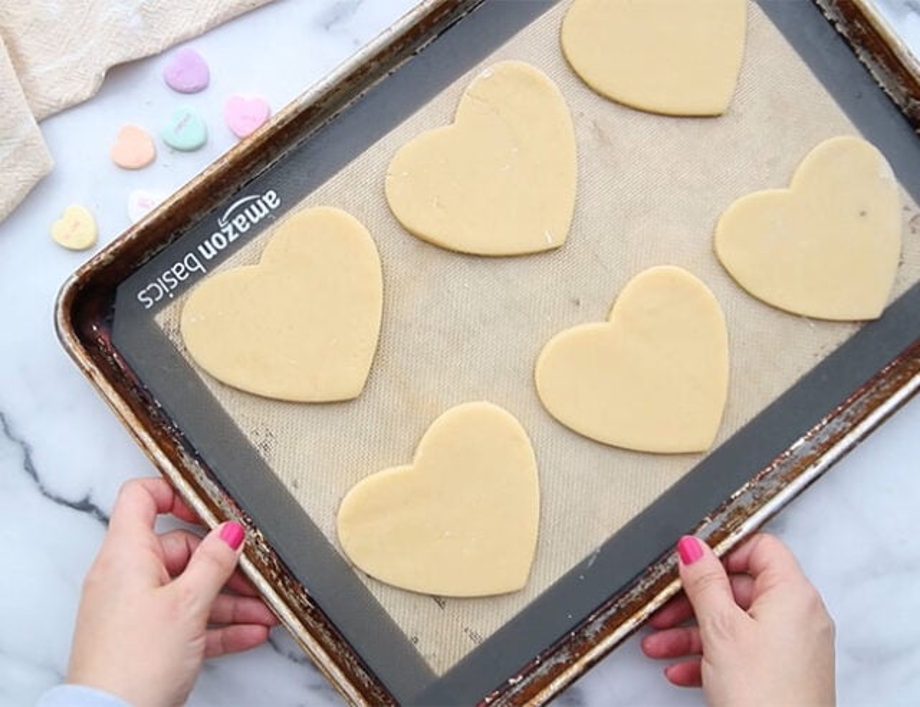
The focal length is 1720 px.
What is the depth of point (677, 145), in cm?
90.0
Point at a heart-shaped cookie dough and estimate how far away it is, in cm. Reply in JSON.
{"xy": [450, 509], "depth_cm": 87.1}
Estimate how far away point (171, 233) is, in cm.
88.4
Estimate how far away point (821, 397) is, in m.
0.888
